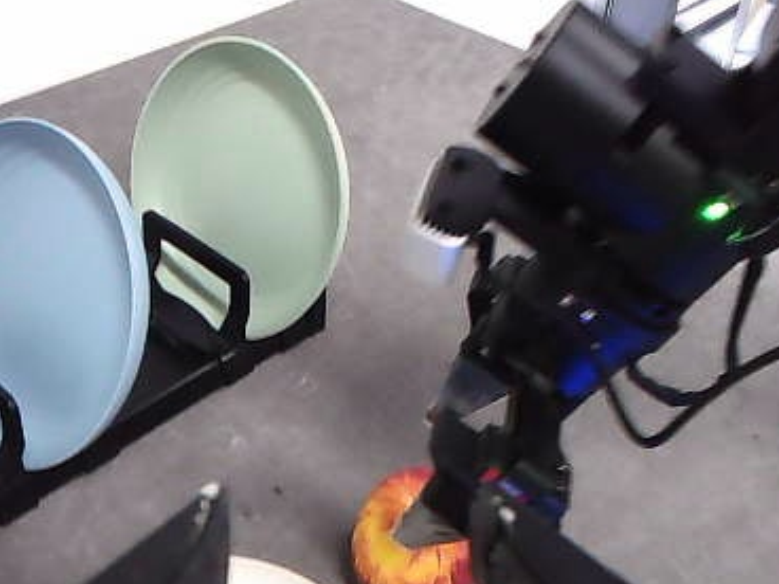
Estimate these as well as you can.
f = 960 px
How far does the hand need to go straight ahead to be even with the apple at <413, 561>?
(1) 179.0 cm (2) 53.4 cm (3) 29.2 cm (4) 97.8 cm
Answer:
3
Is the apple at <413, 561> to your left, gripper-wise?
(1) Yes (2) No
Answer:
2
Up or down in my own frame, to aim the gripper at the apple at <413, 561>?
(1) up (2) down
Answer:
2
